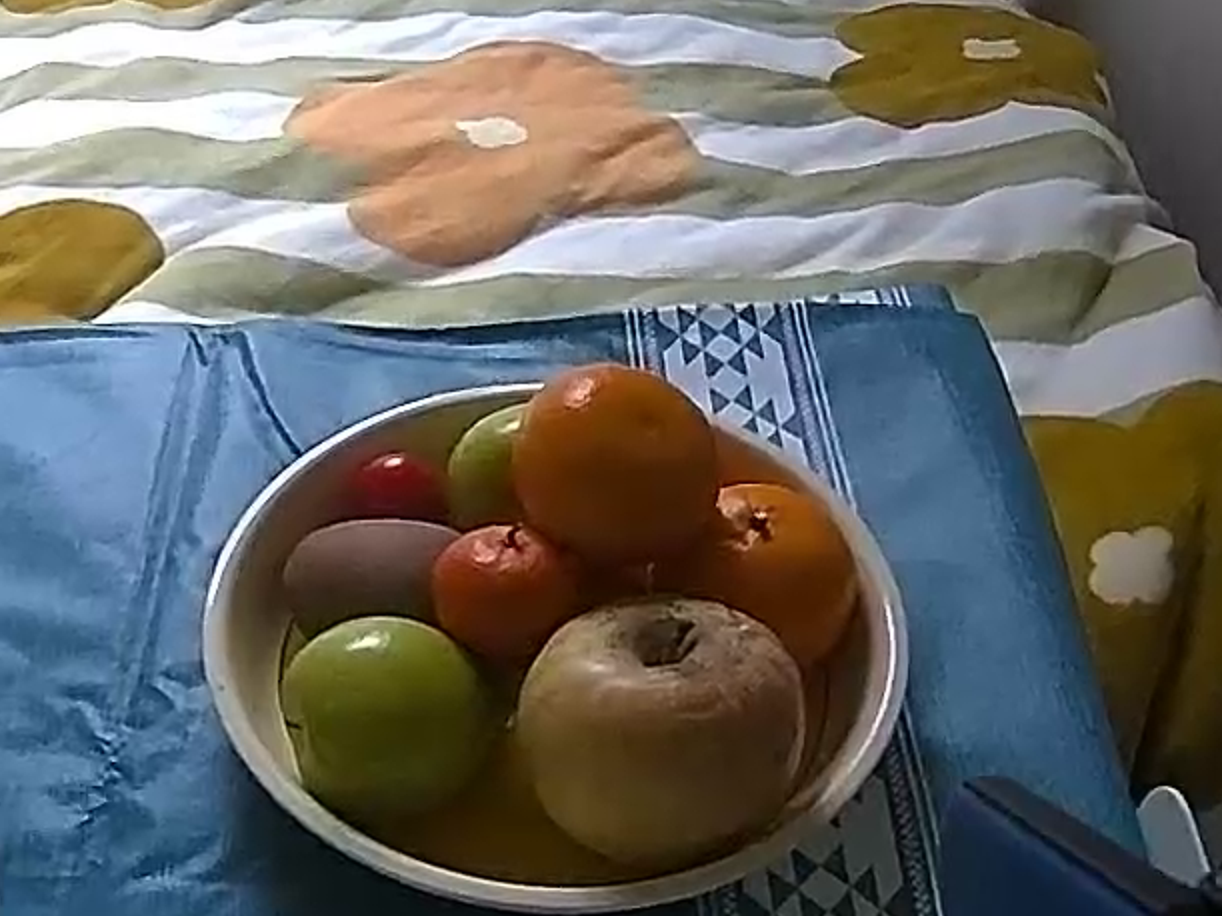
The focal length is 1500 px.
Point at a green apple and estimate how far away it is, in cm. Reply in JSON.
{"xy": [385, 701], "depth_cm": 37.6}
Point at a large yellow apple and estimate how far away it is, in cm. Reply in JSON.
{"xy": [665, 731], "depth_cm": 35.3}
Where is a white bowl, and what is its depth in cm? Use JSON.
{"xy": [859, 731], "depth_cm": 38.9}
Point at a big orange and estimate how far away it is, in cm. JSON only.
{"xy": [615, 461], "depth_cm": 39.9}
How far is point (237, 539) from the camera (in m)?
0.44
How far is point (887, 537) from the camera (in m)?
0.48
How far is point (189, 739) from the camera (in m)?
0.42
